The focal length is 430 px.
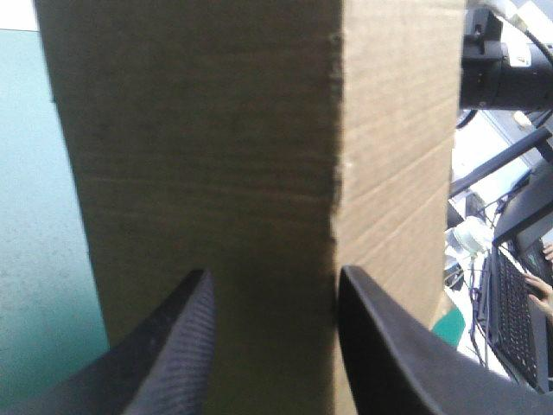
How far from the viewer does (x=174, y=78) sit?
0.125 m

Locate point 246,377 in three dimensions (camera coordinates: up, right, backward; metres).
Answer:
(-0.062, -0.009, -0.140)

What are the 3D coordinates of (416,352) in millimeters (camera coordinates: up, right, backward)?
(-29, 25, -75)

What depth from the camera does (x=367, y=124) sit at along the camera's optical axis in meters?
0.123

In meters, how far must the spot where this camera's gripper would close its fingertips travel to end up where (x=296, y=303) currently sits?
0.006

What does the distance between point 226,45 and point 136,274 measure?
87 millimetres

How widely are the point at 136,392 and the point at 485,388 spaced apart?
0.051m

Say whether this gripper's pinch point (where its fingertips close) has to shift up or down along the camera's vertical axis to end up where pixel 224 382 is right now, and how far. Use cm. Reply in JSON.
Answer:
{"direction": "down", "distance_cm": 3.5}

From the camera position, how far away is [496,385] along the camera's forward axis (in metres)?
0.065

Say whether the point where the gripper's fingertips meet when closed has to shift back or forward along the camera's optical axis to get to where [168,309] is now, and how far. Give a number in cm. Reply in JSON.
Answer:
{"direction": "back", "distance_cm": 2.8}

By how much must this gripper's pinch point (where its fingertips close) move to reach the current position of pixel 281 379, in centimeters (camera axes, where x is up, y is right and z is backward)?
(-2.8, 0.1, -1.3)

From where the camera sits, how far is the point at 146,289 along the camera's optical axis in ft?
0.500

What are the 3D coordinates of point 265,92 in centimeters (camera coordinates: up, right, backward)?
(2.5, -0.2, -11.2)

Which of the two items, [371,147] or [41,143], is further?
[41,143]

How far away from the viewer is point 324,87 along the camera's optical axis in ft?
0.345

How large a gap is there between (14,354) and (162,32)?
338 mm

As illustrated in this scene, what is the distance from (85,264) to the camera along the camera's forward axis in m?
0.424

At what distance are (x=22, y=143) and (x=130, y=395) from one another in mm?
476

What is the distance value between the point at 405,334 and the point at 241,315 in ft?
0.210

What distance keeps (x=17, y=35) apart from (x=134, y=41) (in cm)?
53.1

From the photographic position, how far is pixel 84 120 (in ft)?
0.481

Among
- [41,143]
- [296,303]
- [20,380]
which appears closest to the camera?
[296,303]

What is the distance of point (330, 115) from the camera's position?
0.105 metres

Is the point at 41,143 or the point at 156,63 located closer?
the point at 156,63

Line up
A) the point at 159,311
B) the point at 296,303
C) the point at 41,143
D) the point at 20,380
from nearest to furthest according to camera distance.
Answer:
the point at 159,311 → the point at 296,303 → the point at 20,380 → the point at 41,143

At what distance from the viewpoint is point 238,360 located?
140 mm

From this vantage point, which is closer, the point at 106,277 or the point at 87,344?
the point at 106,277
